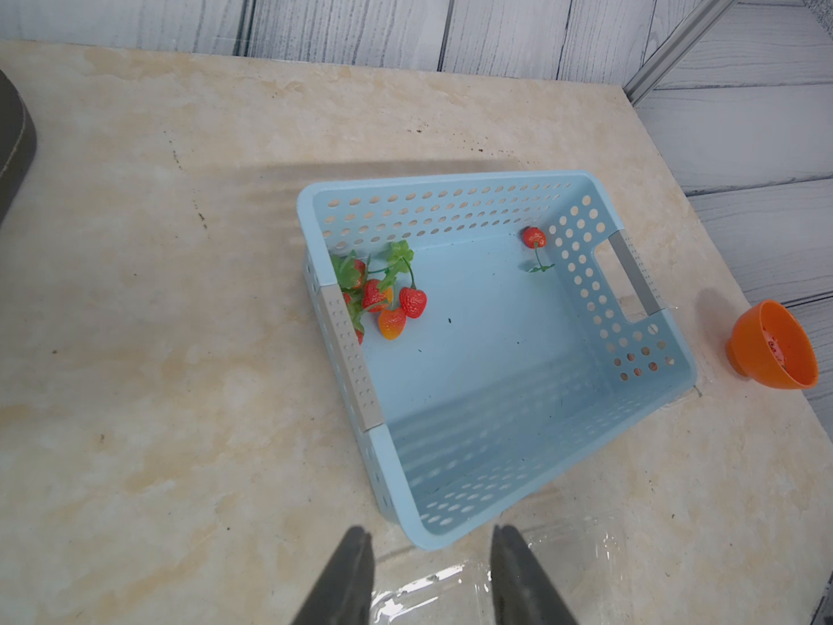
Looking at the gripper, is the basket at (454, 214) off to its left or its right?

Right

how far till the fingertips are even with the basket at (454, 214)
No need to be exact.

10 inches

